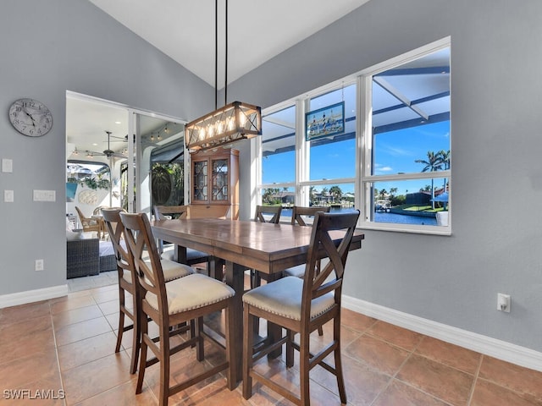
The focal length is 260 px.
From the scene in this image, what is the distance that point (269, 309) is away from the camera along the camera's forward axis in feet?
4.42

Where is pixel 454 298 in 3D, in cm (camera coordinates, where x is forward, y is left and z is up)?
(206, -145, -75)

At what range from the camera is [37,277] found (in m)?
2.86

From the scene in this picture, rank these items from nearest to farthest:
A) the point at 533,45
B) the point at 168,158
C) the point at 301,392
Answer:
1. the point at 301,392
2. the point at 533,45
3. the point at 168,158

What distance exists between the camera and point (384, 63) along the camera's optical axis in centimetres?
249

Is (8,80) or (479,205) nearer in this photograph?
(479,205)

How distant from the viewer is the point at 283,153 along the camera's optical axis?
146 inches

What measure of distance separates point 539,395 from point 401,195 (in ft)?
5.13

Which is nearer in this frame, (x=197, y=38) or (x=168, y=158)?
(x=197, y=38)

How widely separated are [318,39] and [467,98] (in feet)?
5.83

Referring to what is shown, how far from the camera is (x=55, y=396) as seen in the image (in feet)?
4.81

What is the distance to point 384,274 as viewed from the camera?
8.07 feet

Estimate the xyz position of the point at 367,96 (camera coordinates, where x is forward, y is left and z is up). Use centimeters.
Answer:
(269, -99, 110)

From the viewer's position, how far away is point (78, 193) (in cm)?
798

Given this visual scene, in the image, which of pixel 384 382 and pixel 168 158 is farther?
pixel 168 158

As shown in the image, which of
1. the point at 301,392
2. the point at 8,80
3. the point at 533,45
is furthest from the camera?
the point at 8,80

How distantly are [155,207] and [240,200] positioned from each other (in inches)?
58.8

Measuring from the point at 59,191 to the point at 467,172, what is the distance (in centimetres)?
405

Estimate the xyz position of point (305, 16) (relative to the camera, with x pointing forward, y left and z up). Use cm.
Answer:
(283, -37, 202)

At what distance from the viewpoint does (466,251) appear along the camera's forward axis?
6.59 ft

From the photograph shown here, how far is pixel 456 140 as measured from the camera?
206 cm

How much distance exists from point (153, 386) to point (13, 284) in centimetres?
234

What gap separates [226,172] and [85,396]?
3.08 meters
